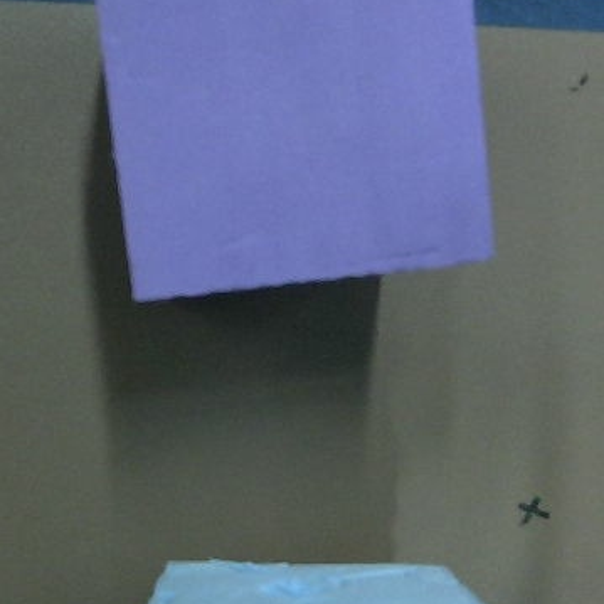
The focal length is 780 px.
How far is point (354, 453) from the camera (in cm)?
18.9
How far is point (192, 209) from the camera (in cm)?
12.2
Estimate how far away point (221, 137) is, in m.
0.12
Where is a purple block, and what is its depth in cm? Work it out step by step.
Position in the image: (290, 41)
Edge pixels: (110, 108), (477, 76)
Size in the image = √((477 - 110)² + (108 - 76)²) = 368 px
True size ≈ 5.9 cm
Depth = focal length · true size / size in the image = 780 · 5.9 / 368 = 12.5 cm
